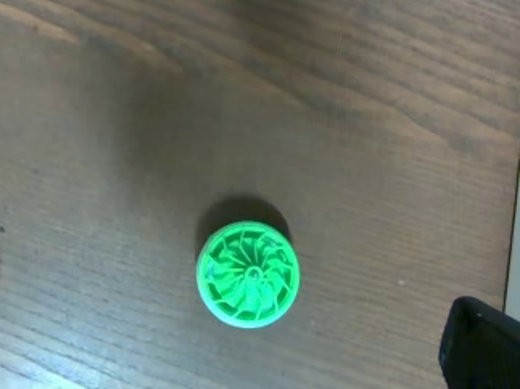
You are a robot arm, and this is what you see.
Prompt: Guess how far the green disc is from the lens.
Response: 0.26m.

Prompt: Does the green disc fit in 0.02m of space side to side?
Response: Nope.

